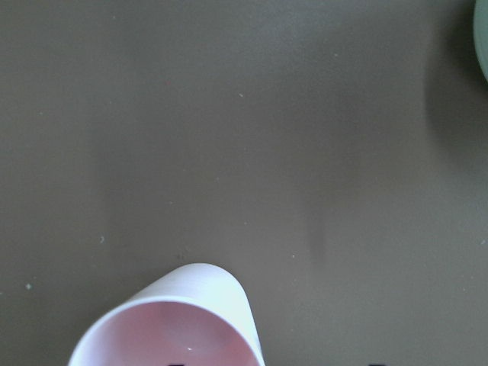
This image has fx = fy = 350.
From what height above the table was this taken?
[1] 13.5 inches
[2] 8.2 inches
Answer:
[2] 8.2 inches
